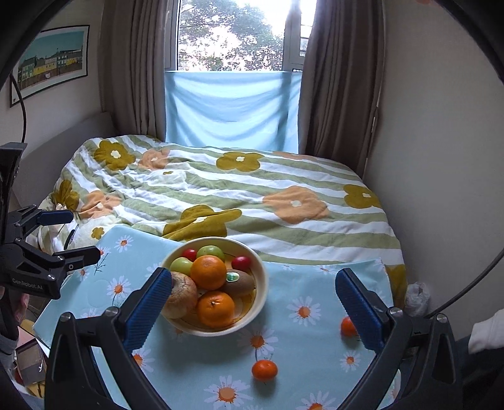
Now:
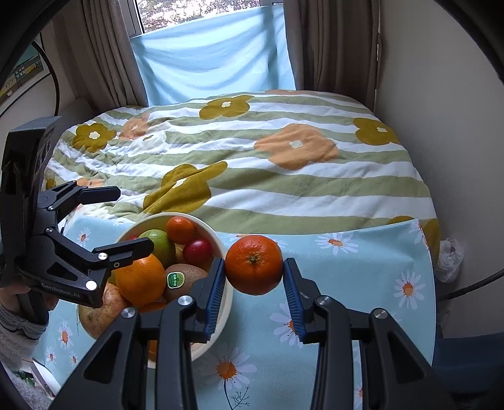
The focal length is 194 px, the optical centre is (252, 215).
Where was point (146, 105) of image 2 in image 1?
[164, 140]
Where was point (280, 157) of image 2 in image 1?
[283, 213]
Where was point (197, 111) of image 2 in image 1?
[214, 160]
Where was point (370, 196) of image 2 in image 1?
[350, 248]
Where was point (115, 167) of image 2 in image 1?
[134, 191]
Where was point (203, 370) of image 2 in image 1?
[240, 342]
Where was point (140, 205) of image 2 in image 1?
[160, 231]
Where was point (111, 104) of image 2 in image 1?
[133, 129]
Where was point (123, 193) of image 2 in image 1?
[142, 216]
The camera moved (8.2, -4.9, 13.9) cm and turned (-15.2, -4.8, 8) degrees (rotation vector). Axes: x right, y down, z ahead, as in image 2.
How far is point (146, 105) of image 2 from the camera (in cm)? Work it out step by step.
In image 1: (164, 140)
Lens distortion: too large to triangulate
Depth by eye ≈ 120.3 cm
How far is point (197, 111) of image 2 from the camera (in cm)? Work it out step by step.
In image 1: (214, 160)
Lens distortion: too large to triangulate
Depth by eye ≈ 85.4 cm
